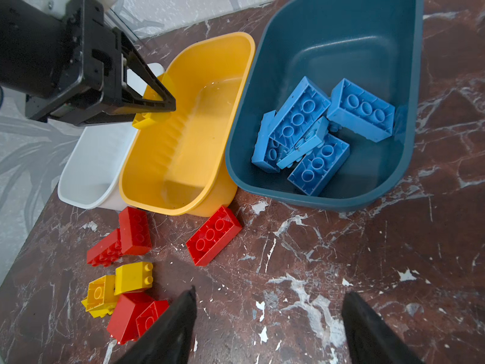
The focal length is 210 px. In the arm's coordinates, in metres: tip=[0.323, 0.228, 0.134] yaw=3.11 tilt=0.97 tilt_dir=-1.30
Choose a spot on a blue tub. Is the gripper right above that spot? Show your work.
Blue tub: pixel (345, 41)
Going straight down, the gripper lands at: (315, 292)
Gap right in the picture ≈ 0.075 m
Gap up in the picture ≈ 0.283 m
Picture right, in the arm's axes = (cos(yaw), sin(yaw)) = (cos(3.11), sin(3.11)) = (-1.000, 0.032)
Picture up, in the arm's axes = (-sin(yaw), cos(yaw)) = (-0.032, -1.000)
Move = gap right × picture right + gap up × picture up = 0.075 × (-1.000, 0.032) + 0.283 × (-0.032, -1.000) = (-0.084, -0.281) m
New position = tip + move = (0.323, 0.228) + (-0.084, -0.281) = (0.239, -0.053) m
Distance to move = √((-0.084)² + (-0.281)²) = 0.293 m
Lined up (within 0.02 m)? 0.293 ≥ 0.02, so no
